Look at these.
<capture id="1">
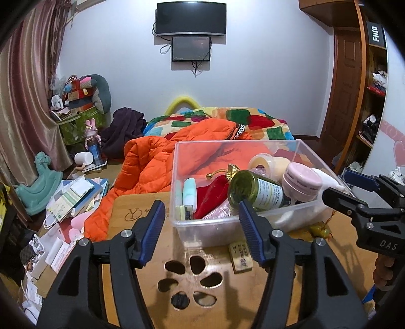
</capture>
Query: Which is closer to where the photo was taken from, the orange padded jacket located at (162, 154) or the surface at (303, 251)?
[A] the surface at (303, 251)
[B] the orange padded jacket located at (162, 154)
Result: [A] the surface at (303, 251)
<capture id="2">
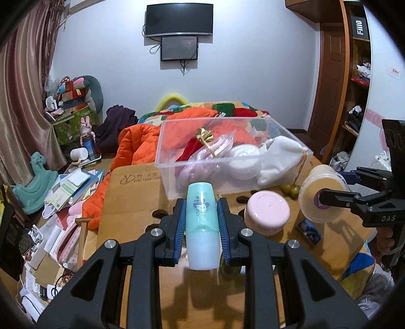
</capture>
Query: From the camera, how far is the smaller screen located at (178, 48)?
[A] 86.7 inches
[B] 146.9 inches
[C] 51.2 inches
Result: [C] 51.2 inches
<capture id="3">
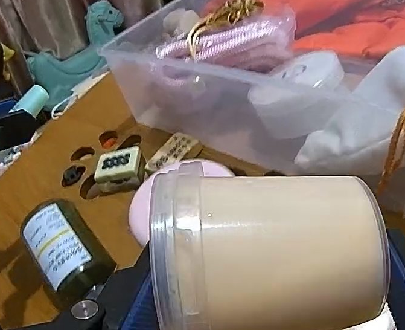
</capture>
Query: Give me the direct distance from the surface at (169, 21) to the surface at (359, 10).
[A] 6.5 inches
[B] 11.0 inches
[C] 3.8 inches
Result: [A] 6.5 inches
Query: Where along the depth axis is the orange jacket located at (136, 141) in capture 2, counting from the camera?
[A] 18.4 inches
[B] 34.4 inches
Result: [A] 18.4 inches
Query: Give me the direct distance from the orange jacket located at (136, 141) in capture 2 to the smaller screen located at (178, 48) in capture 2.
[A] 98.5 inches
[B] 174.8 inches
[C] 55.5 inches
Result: [C] 55.5 inches
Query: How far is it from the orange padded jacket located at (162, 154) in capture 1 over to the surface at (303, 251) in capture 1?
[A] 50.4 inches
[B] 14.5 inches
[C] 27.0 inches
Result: [B] 14.5 inches
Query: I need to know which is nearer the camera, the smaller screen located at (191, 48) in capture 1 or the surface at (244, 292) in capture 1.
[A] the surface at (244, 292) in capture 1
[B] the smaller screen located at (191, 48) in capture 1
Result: [A] the surface at (244, 292) in capture 1
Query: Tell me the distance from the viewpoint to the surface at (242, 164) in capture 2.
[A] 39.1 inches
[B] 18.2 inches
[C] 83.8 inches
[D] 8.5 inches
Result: [D] 8.5 inches
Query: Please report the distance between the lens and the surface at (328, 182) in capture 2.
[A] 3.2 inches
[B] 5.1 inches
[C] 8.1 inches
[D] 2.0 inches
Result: [B] 5.1 inches
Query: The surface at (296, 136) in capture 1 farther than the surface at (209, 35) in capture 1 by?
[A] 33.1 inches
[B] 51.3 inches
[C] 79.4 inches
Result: [A] 33.1 inches
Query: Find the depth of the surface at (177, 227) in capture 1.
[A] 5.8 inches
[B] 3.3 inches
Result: [A] 5.8 inches
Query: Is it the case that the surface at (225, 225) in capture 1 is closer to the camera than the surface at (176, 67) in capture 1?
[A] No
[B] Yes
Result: [B] Yes
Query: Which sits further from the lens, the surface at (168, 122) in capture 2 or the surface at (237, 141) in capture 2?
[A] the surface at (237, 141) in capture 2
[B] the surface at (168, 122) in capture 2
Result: [A] the surface at (237, 141) in capture 2
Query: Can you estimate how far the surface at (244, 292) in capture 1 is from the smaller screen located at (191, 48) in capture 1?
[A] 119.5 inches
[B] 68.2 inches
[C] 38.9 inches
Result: [B] 68.2 inches
